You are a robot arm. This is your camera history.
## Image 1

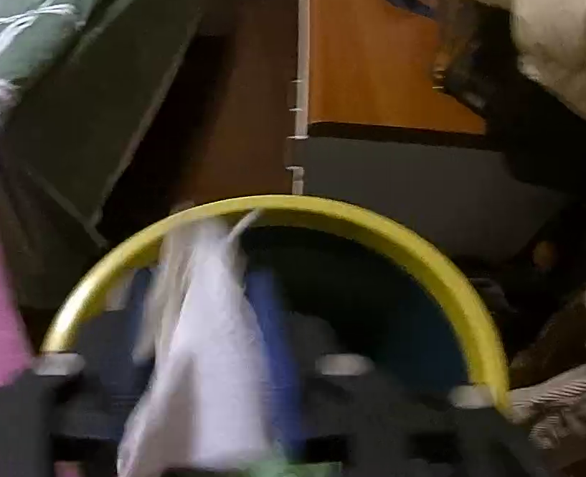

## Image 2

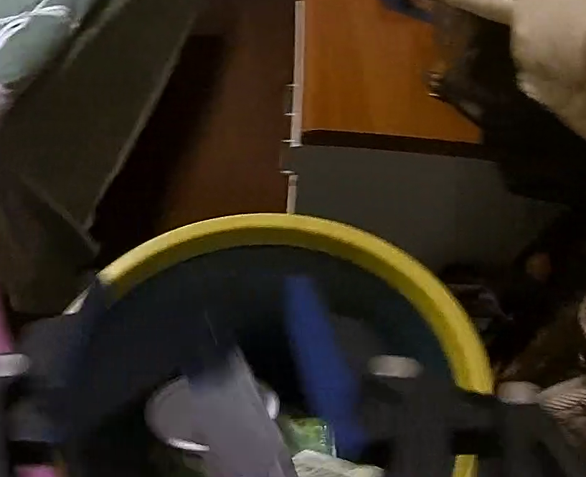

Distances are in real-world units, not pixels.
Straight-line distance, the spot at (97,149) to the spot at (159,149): 60.0 centimetres.
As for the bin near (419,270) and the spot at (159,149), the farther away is the spot at (159,149).
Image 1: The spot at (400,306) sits 27.8 centimetres from the camera.
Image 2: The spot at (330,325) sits 9.5 centimetres from the camera.
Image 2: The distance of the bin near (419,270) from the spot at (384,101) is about 39.7 centimetres.
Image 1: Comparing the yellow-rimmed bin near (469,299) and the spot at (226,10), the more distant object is the spot at (226,10).
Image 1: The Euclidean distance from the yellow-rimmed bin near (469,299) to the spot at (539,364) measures 34.9 centimetres.
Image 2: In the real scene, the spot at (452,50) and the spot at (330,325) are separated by 57.7 centimetres, point to point.
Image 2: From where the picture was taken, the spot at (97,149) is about 87.3 centimetres away.
